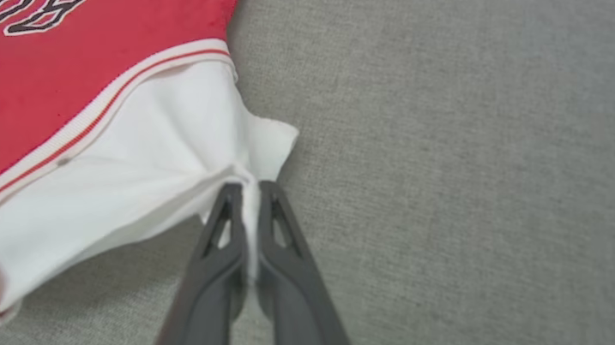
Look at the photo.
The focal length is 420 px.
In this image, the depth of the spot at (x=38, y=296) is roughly 6.0 in.
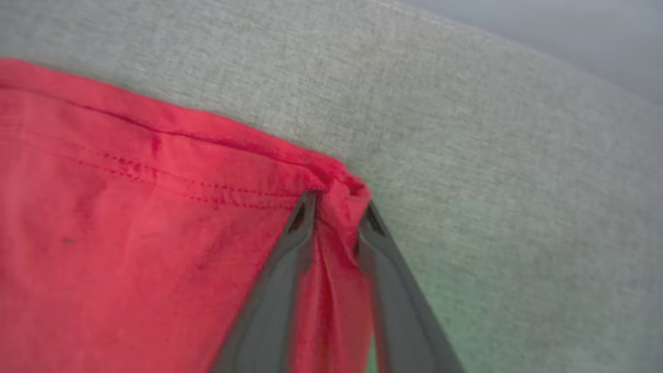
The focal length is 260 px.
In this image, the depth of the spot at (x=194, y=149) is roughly 4.1 in.
